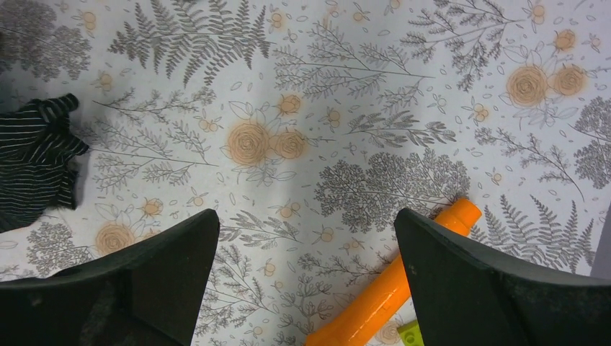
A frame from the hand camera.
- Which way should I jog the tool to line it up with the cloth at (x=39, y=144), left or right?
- Left
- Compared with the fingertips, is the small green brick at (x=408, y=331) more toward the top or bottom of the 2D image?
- Bottom
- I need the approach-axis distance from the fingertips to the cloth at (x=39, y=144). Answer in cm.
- Roughly 12.9 cm
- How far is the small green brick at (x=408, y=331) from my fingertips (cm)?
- Roughly 24.4 cm
